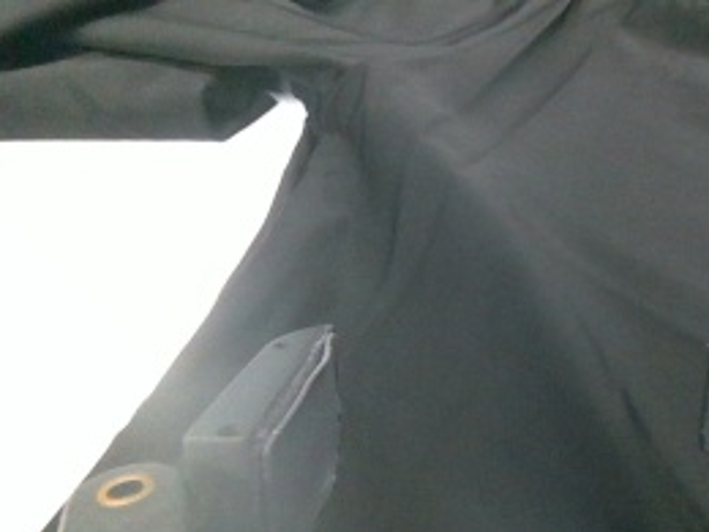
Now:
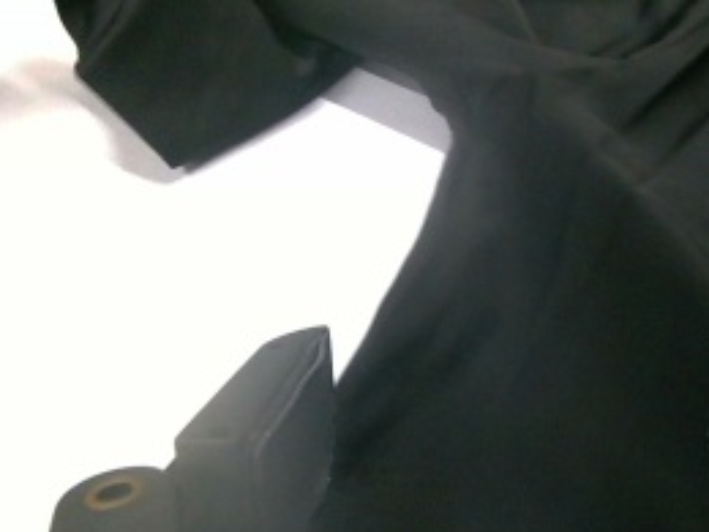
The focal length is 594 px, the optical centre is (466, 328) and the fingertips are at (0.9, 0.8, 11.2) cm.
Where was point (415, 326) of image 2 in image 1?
[254, 308]
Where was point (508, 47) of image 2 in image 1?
[342, 38]
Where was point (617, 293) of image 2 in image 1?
[445, 271]
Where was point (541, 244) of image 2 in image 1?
[375, 227]
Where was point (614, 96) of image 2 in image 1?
[449, 80]
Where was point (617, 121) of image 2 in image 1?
[451, 104]
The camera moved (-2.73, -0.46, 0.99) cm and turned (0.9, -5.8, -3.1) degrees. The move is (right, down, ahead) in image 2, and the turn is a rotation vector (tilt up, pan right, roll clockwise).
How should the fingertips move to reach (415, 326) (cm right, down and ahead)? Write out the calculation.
Match in image 1: (254, 308)
Lens distortion: small
Corrected for the turn = (254, 308) rotated by (-0.9, 5.8, 3.1) degrees = (321, 308)
Shift in x = 321 - 415 = -94 px
Pixels from centre = 321 - 466 = -145 px
Depth = (focal length × move right - pixels from centre × move ahead) / shift = (594 × (-2.73) - (-145) × 0.99) / (-94) = (-1621.62 - (-143.55)) / (-94) = -1478.07 / (-94) = 15.7 cm
Right of the camera = (x - centre x) × depth / focal length = (415 - 466) × 15.7 / 594 = -1.3 cm
Down from the camera = (y - centre y) × depth / focal length = (326 - 328) × 15.7 / 594 = -0.1 cm
From the fingertips = (right, down, depth) - fingertips = (-1.3, -0.1, 15.7) - (0.9, 0.8, 11.2) = (-2.2, -0.9, 4.5) cm
Between the fingers? no
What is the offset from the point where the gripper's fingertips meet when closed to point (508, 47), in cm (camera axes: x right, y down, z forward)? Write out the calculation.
Match in image 1: (342, 38)
Lens distortion: small
Corrected for the turn = (342, 38) rotated by (-0.9, 5.8, 3.1) degrees = (419, 49)
Shift in x = 419 - 508 = -89 px
Pixels from centre = 419 - 466 = -47 px
Depth = (focal length × move right - pixels from centre × move ahead) / shift = (594 × (-2.73) - (-47) × 0.99) / (-89) = (-1621.62 - (-46.53)) / (-89) = -1575.09 / (-89) = 17.7 cm
Right of the camera = (x - centre x) × depth / focal length = (508 - 466) × 17.7 / 594 = 1.3 cm
Down from the camera = (y - centre y) × depth / focal length = (47 - 328) × 17.7 / 594 = -8.4 cm
From the fingertips = (right, down, depth) - fingertips = (1.3, -8.4, 17.7) - (0.9, 0.8, 11.2) = (0.4, -9.2, 6.5) cm
Between the fingers? no
